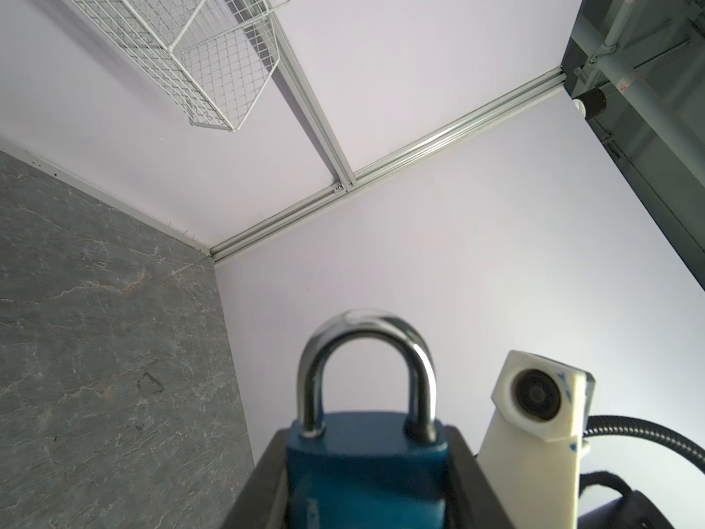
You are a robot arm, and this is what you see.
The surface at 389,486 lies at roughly 7.2 cm from the camera.
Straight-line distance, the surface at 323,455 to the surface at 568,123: 92.9 cm.
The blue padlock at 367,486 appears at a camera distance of 7.2 cm.
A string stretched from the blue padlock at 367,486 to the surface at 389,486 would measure 0.5 cm.
